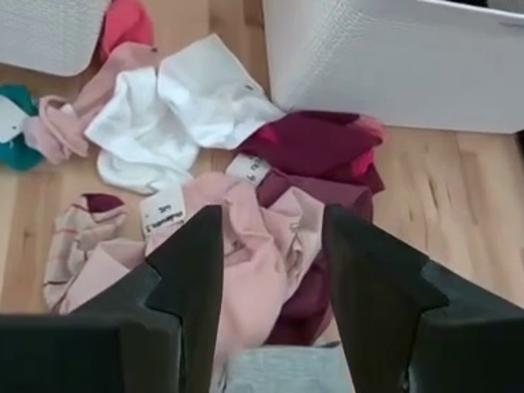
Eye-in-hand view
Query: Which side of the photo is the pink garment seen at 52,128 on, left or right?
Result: left
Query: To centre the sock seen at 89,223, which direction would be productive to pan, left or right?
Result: left
